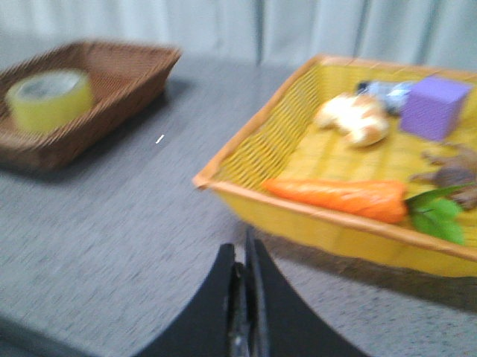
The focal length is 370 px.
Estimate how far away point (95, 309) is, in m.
0.315
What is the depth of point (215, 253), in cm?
36.1
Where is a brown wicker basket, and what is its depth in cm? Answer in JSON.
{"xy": [128, 74], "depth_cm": 70.4}
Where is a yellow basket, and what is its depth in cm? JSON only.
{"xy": [280, 144], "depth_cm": 47.3}
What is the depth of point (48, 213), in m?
0.418
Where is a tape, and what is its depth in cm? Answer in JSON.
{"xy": [47, 100], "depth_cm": 51.1}
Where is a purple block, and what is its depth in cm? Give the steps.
Position in the image: (431, 111)
Opposite edges: (422, 136), (444, 79)
Apparent span = sqrt((444 - 422)**2 + (136 - 79)**2) = 61 px
True span ~ 7.9 cm
Distance = focal length * true span / apparent span = 370 * 7.9 / 61 = 47.9 cm
